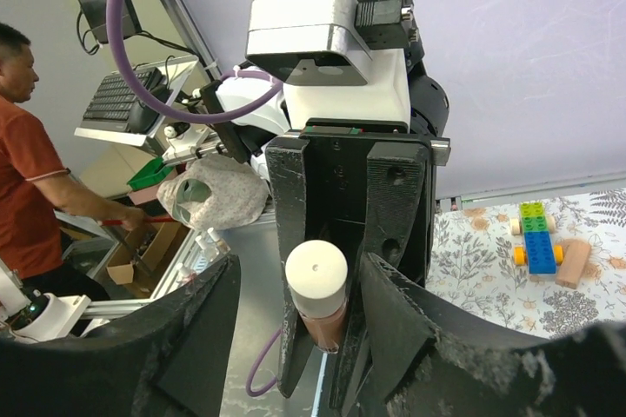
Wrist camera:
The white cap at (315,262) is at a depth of 0.14m.
